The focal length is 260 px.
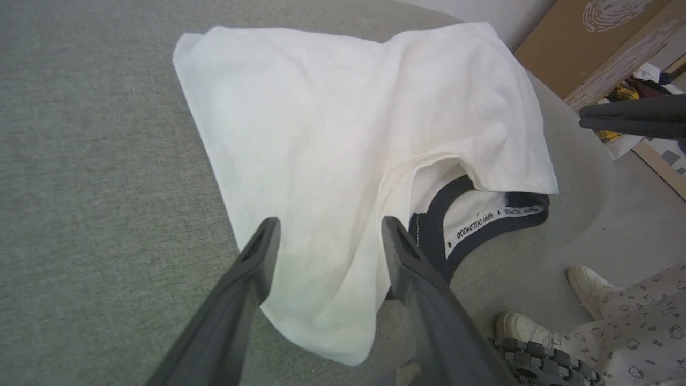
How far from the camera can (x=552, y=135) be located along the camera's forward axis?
0.34m

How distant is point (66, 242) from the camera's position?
0.371 feet

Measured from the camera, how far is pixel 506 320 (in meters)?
0.60

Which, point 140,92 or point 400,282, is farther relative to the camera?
point 140,92

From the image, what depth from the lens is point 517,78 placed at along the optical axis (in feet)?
0.86

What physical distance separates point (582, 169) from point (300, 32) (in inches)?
14.72

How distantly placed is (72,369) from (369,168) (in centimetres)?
16.3

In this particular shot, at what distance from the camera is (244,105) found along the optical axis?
154 millimetres

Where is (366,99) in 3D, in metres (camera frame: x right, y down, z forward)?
(0.018, -0.058, 0.180)

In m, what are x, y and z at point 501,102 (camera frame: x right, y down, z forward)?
(0.150, -0.077, 0.244)

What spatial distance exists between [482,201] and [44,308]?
263mm

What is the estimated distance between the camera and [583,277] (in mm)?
770

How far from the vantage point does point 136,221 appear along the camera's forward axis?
0.414 feet

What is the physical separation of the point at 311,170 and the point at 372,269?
63mm

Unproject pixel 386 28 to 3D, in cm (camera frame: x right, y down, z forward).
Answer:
(5.8, -19.5, 32.6)

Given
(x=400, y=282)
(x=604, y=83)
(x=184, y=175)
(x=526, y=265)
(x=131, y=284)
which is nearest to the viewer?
(x=400, y=282)

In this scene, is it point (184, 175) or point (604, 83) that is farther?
point (604, 83)

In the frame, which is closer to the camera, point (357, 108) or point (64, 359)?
point (64, 359)

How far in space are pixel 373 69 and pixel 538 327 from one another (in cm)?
70.6

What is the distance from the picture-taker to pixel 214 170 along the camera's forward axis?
147 millimetres

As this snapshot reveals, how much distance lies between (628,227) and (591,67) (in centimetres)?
71.8

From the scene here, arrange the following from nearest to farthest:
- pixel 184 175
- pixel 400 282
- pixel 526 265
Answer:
pixel 400 282
pixel 184 175
pixel 526 265

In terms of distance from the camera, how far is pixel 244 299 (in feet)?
0.23
